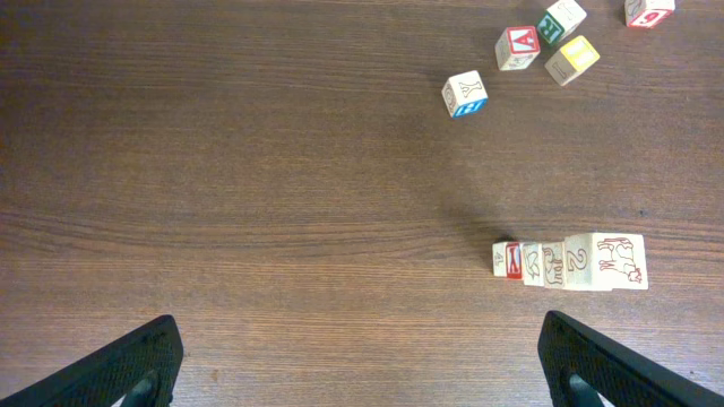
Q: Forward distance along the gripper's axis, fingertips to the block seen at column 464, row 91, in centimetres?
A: ~29.1 cm
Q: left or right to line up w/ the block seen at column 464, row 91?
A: right
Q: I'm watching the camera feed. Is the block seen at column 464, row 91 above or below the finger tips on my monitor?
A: above
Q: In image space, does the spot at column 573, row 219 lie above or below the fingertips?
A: above
